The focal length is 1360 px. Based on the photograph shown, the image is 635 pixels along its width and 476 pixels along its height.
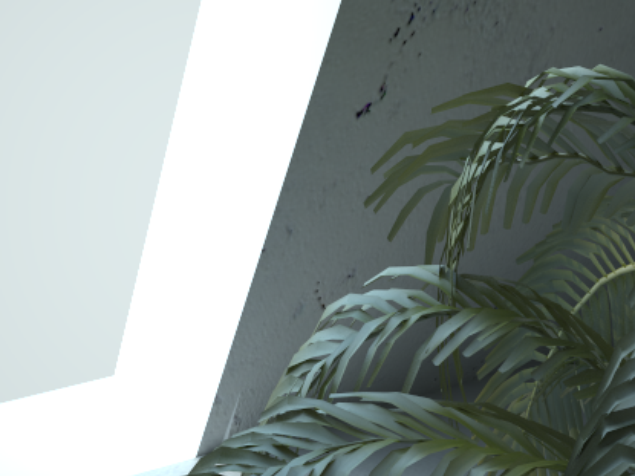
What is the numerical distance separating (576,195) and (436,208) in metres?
0.13

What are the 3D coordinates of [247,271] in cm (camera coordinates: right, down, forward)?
(-11, 5, 217)

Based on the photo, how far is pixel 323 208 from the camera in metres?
2.11

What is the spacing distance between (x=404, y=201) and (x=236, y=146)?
29 centimetres

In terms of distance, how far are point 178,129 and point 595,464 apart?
1590 millimetres

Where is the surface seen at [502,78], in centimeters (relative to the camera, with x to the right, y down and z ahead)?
(28, -24, 208)

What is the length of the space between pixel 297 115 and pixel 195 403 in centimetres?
72

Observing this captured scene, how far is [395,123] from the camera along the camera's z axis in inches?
80.2

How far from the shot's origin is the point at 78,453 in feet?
8.17

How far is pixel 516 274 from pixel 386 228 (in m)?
0.42

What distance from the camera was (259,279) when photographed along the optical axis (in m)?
2.16

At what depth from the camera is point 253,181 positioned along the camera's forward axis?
6.86ft

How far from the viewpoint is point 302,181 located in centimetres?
203

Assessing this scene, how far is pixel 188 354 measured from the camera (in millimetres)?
2427

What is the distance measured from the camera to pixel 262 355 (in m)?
2.34

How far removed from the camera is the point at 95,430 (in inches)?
101

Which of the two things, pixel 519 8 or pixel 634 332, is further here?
pixel 519 8

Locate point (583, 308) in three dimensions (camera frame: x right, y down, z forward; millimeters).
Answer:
(276, 73, 1435)

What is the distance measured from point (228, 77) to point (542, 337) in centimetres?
115

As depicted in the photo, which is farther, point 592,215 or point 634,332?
point 592,215

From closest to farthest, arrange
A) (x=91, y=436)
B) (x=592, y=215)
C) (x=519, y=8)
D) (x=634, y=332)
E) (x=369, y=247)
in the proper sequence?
(x=634, y=332)
(x=592, y=215)
(x=519, y=8)
(x=369, y=247)
(x=91, y=436)

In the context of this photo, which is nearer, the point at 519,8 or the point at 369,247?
the point at 519,8

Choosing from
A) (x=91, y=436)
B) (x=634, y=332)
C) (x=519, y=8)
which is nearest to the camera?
(x=634, y=332)
